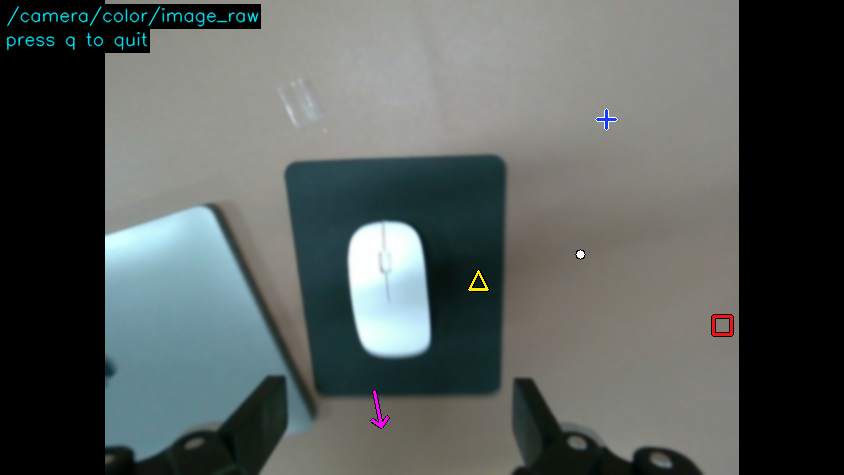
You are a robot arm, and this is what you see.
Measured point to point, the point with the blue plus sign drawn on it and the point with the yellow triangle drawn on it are 15 cm apart.
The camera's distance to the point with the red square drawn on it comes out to 31 cm.
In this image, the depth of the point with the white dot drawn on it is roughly 30 cm.
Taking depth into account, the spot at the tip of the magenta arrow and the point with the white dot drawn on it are 23 cm apart.
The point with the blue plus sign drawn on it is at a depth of 27 cm.
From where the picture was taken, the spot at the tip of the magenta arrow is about 35 cm away.
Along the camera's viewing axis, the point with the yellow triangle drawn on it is 31 cm out.
